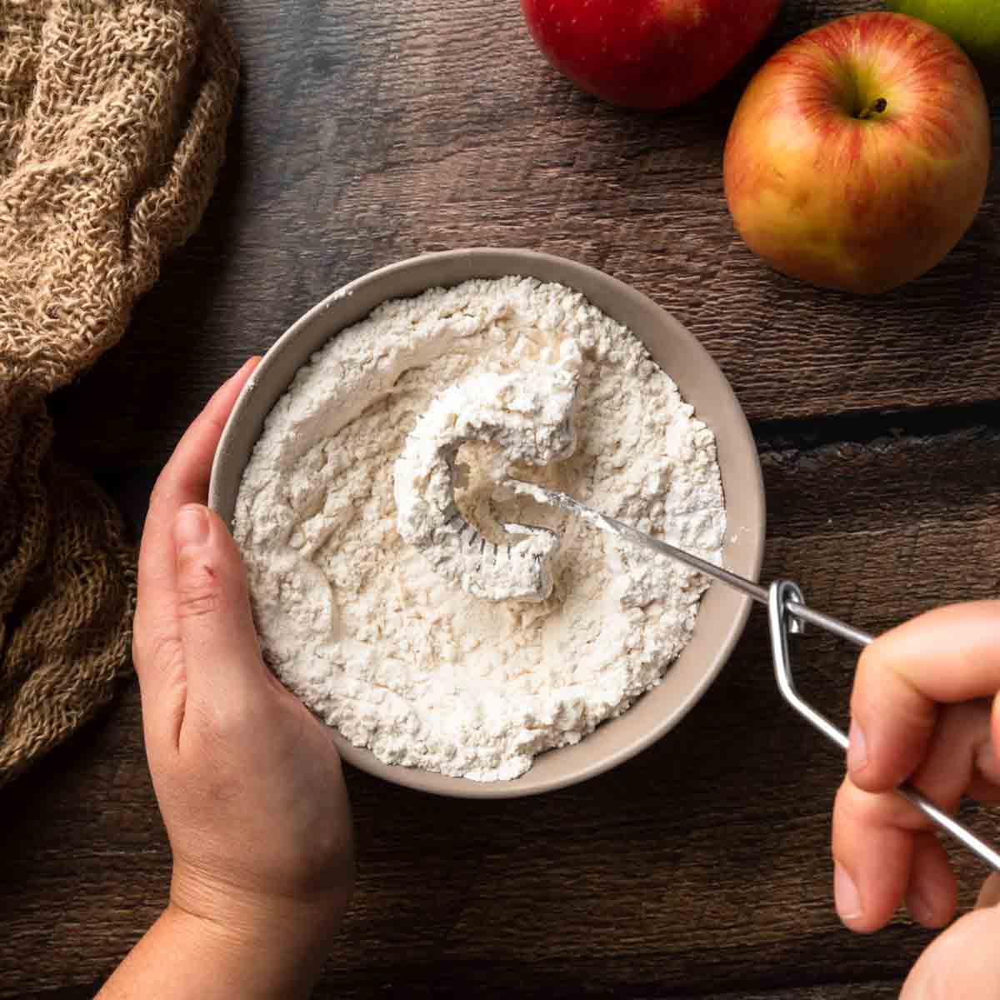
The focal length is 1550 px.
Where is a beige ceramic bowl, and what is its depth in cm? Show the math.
Location: (693, 388)
Edge pixels: (373, 272), (705, 688)
Size in pixels = √((705 − 373)² + (688 − 272)²) = 532 px
Physical size ≈ 15.3 cm
Distance from the camera = focal length × physical size / size in pixels = 1550 × 15.3 / 532 = 44.6 cm
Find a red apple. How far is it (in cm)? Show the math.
Location: (860, 152)
Edge pixels: (782, 270), (938, 32)
Size in pixels = √((938 − 782)² + (270 − 32)²) = 285 px
Physical size ≈ 8.1 cm
Distance from the camera = focal length × physical size / size in pixels = 1550 × 8.1 / 285 = 44.1 cm
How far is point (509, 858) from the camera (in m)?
0.484
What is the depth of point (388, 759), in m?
0.444
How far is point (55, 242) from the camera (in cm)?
45.5
